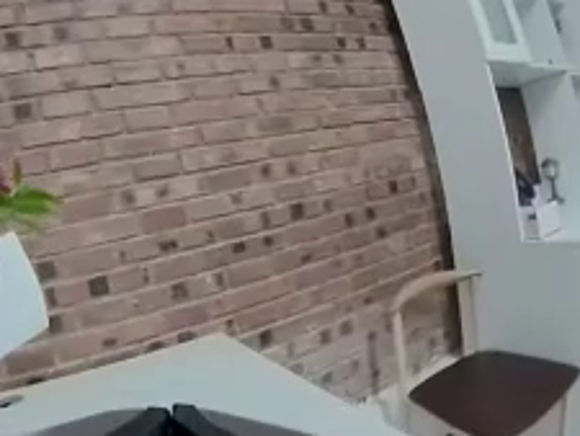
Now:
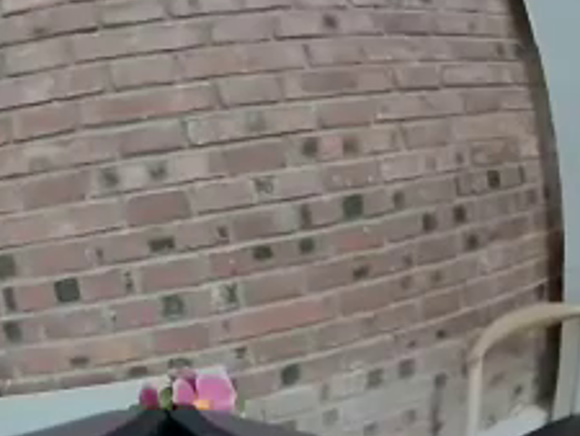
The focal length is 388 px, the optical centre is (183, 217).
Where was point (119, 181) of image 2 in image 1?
[135, 200]
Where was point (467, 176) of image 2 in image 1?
[374, 186]
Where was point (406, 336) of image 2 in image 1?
[343, 303]
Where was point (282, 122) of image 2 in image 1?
[246, 154]
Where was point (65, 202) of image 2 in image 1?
[94, 217]
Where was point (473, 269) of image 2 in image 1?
[384, 252]
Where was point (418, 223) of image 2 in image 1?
[343, 220]
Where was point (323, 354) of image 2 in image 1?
[287, 321]
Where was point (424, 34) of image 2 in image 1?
[338, 87]
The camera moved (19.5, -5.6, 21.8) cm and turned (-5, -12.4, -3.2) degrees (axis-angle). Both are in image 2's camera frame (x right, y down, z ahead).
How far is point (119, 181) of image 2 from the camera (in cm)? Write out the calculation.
In image 1: (135, 200)
Lens distortion: small
With the camera's turn undone = (135, 200) rotated by (5, 12.4, 3.2) degrees = (221, 166)
Disparity in x = 221 - 119 = 102 px
Pixels from centre = 221 - 183 = 38 px
Depth = (focal length * move right - pixels from centre * move ahead) / disparity = (388 * 19.5 - 38 * 21.8) / 102 = (7566 - 828.4) / 102 = 6737.6 / 102 = 66.1 cm
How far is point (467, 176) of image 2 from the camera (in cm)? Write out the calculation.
In image 1: (374, 186)
Lens distortion: too large to triangulate
Estimated depth ≈ 72.8 cm
